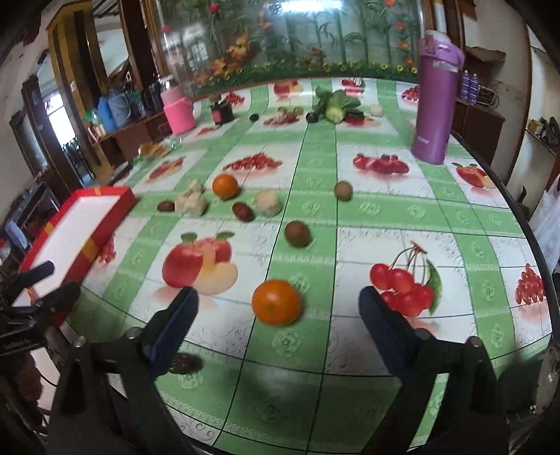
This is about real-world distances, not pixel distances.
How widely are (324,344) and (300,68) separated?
1.437 meters

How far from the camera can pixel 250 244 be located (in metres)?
0.212

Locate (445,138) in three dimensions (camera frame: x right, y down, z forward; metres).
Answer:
(0.261, -0.143, 0.237)

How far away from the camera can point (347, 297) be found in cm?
15.9

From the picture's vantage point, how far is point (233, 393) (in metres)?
0.118

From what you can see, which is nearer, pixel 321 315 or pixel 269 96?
pixel 321 315

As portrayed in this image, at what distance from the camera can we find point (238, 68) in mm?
1092

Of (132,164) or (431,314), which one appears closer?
(431,314)

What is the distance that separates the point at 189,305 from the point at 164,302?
0.361 feet

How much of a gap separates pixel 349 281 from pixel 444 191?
201 mm

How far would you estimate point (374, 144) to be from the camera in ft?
1.078

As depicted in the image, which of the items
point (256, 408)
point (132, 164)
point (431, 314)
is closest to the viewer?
point (256, 408)

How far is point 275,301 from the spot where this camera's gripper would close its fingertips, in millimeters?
12

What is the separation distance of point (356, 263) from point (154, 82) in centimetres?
183.2

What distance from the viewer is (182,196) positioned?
0.883 feet

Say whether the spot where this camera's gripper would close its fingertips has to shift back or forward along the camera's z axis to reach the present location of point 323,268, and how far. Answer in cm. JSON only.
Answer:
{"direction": "forward", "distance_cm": 5.2}

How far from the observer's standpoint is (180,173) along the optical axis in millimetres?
356

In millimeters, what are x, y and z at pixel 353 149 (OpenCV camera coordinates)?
(124, -132, 320)

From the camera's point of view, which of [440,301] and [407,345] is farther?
[440,301]

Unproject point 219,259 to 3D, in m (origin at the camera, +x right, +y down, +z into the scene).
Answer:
(-0.056, 0.028, 0.204)

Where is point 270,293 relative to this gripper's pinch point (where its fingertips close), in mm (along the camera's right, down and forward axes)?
(-6, 5, 10)

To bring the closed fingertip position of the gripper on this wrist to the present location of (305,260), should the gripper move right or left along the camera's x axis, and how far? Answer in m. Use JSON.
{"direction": "right", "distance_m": 0.023}

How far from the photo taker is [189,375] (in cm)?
12.9

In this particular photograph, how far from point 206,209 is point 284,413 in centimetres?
23.7

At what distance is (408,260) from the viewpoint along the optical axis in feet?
0.556

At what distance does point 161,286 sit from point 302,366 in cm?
15.3

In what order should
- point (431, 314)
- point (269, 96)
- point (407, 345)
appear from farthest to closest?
point (269, 96) > point (431, 314) > point (407, 345)
